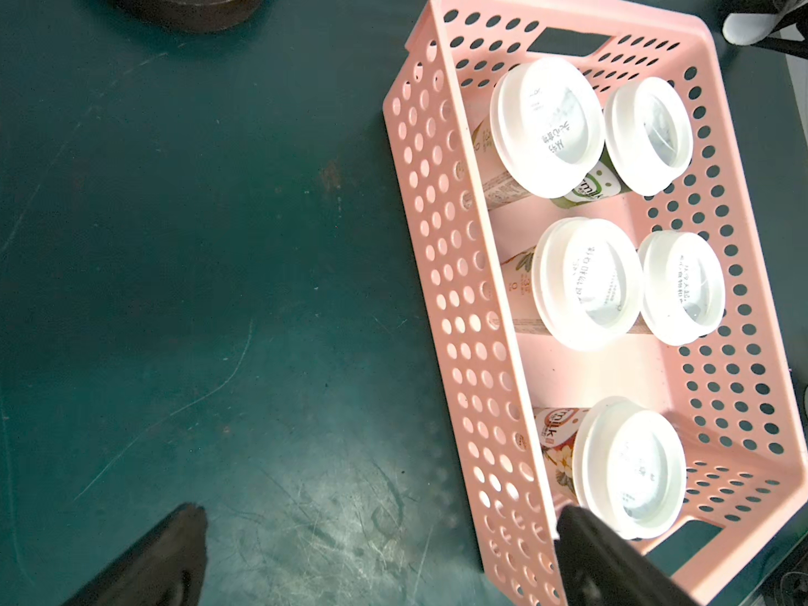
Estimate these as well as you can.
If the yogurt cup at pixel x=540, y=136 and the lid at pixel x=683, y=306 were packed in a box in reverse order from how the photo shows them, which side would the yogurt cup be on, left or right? right
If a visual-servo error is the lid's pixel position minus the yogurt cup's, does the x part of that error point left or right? right
